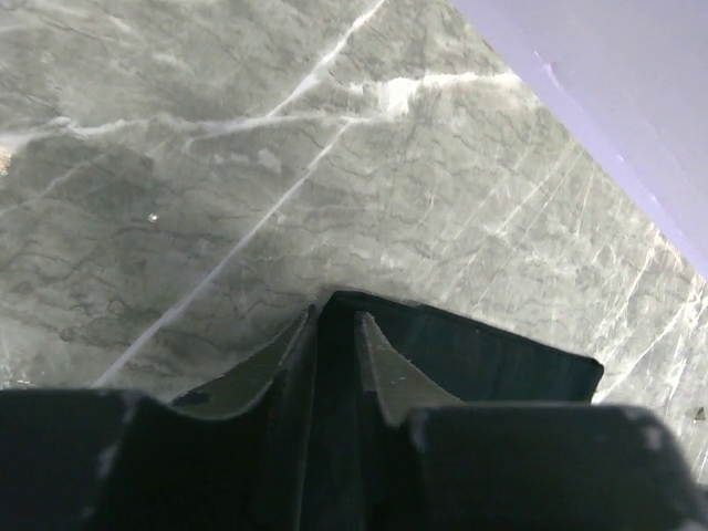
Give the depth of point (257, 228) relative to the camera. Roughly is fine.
~0.14 meters
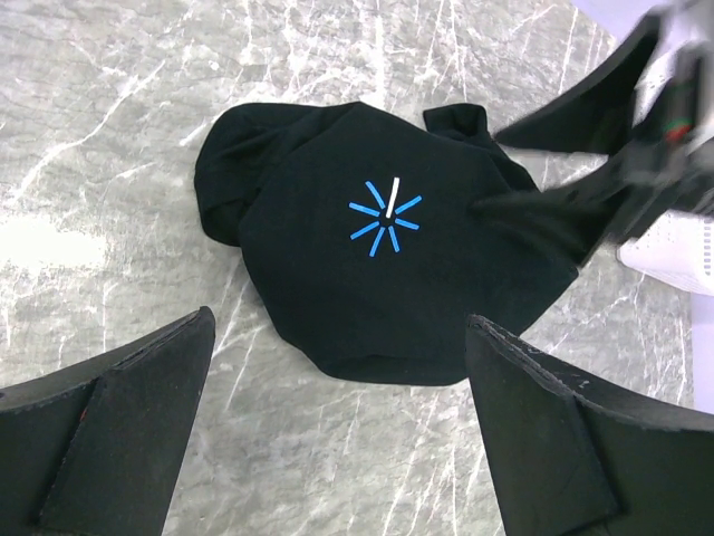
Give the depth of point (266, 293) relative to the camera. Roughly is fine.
~0.28 meters
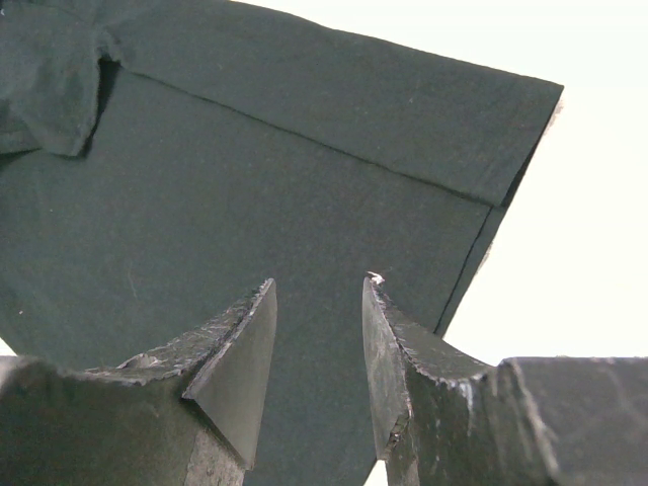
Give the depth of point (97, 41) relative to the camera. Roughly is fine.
~0.44 meters
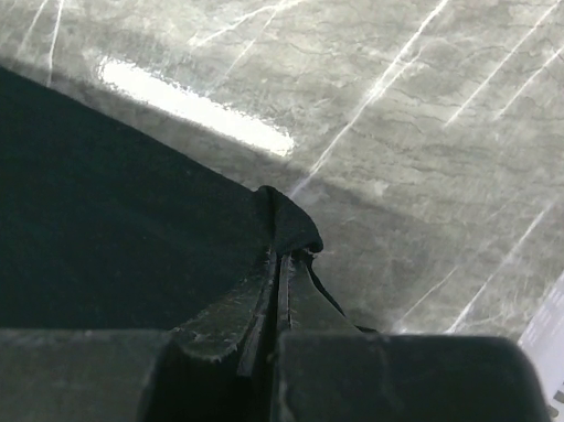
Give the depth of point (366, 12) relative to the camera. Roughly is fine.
~0.23 meters
